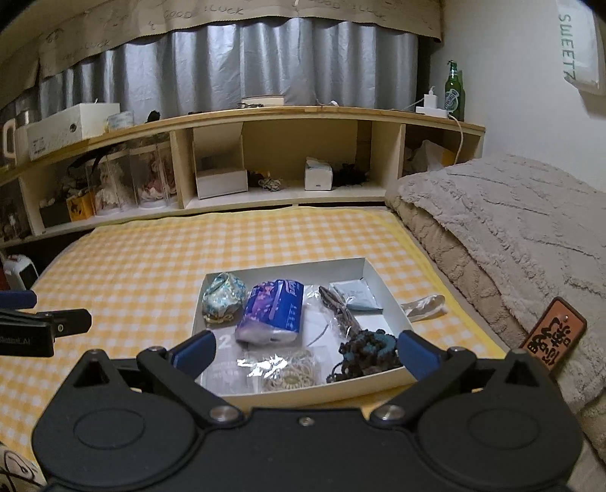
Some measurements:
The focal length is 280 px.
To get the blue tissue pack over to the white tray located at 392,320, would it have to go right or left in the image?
Right.

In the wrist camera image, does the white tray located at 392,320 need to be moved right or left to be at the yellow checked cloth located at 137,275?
Left.

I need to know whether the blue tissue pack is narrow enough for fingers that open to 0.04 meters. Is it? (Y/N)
N.

